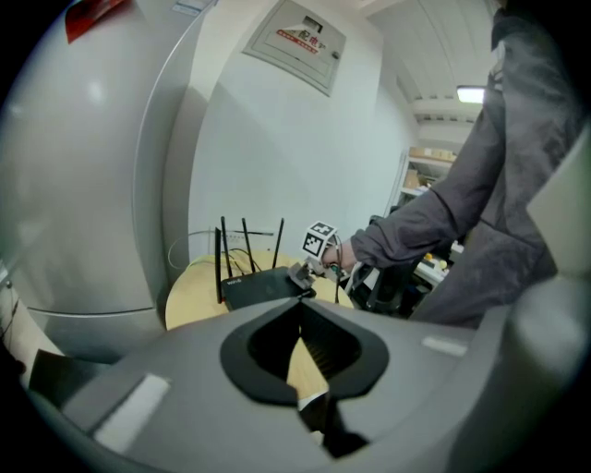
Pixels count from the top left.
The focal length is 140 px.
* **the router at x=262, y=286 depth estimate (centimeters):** 38.5
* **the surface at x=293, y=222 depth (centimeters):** 73.3
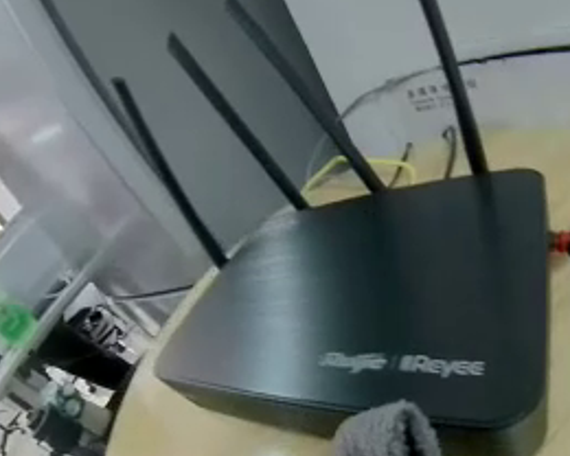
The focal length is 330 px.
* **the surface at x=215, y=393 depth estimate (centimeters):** 17.4
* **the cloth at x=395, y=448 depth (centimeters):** 7.4
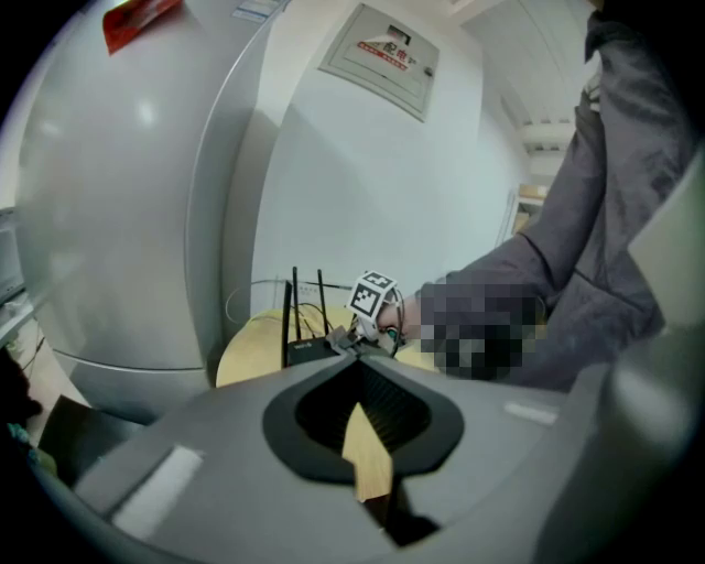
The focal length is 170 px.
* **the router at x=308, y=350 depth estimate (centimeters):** 35.7
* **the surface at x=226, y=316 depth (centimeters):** 72.3
